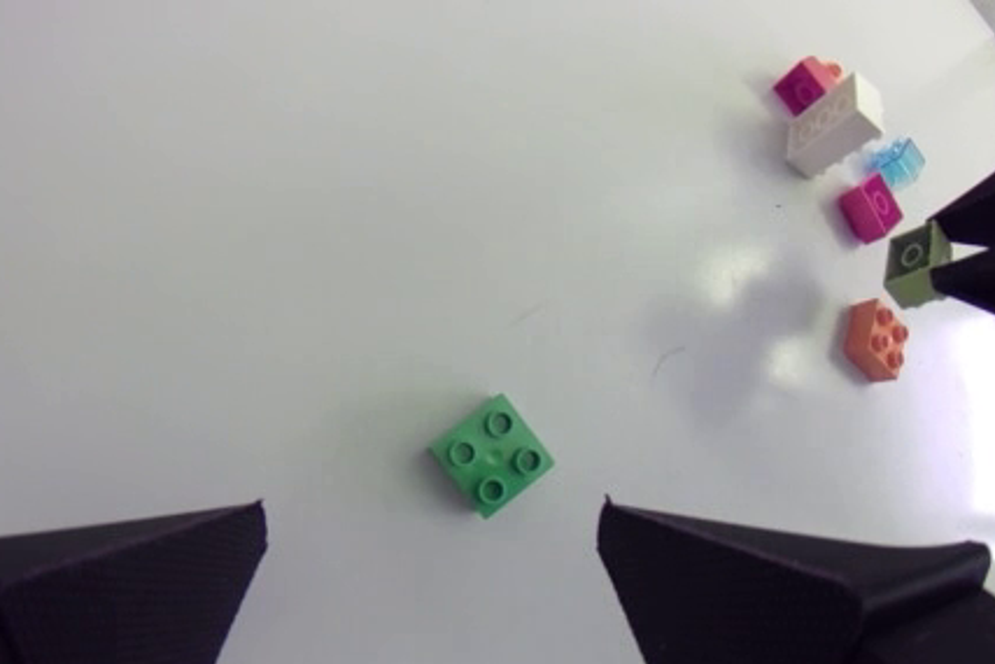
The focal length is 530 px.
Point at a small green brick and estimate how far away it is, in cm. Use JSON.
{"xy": [490, 455], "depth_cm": 17.6}
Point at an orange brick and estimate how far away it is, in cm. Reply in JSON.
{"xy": [874, 329], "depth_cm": 19.4}
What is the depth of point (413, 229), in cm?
20.4
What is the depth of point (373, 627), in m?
0.188
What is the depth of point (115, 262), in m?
0.197
